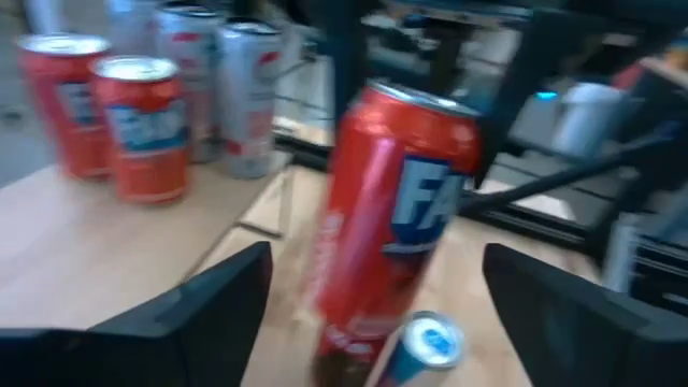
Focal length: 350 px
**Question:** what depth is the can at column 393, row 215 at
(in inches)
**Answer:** 6 inches

